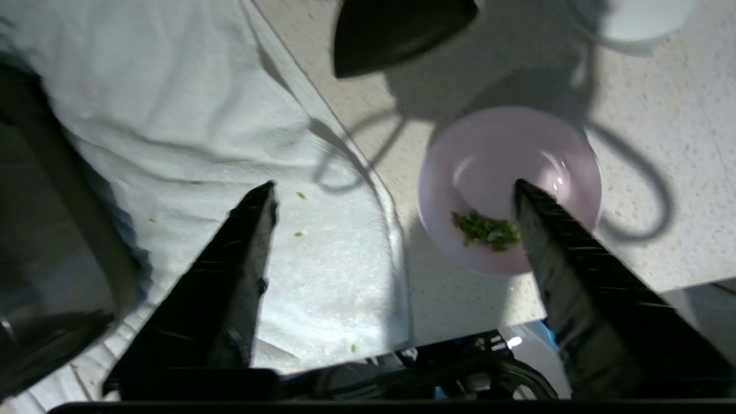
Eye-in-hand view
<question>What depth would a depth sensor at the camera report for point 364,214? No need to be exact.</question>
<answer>approx. 34 centimeters</answer>
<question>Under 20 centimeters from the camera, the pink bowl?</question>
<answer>no</answer>
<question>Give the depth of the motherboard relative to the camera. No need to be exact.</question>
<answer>no motherboard in view</answer>
